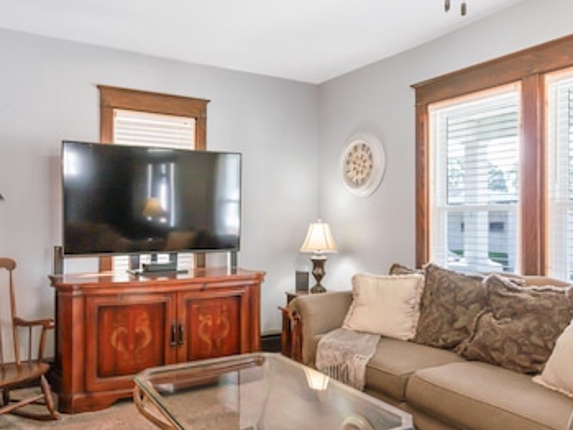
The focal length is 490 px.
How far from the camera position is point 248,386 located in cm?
237

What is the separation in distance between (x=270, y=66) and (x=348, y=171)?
113 cm

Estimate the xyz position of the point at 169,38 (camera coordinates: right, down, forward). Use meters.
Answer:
(-0.86, -1.27, 3.63)

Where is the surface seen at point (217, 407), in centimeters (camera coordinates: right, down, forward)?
(-31, 85, 209)

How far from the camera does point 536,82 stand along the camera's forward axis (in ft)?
10.5

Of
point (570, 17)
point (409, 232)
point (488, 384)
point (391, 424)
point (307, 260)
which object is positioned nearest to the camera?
point (391, 424)

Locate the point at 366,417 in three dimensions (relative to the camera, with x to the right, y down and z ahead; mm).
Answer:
(312, 804, 1932)

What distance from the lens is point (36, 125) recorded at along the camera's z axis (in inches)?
136

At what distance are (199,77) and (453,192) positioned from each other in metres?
2.21

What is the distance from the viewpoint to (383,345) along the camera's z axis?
2.90m

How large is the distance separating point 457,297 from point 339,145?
2.05 m

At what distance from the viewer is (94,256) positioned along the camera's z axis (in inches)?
130

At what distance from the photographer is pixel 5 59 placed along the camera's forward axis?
3.36m

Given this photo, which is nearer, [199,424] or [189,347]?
[199,424]

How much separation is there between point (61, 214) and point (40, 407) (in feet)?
4.34

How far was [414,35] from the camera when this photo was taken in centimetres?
374

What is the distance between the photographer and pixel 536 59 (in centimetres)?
320

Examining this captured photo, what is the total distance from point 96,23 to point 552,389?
337cm

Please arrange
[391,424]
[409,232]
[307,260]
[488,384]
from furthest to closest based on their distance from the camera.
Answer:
[307,260] > [409,232] > [488,384] > [391,424]

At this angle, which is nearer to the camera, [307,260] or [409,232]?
[409,232]

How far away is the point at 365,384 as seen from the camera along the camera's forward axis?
8.82 ft

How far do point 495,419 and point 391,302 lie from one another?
1166mm

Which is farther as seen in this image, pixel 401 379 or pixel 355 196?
pixel 355 196
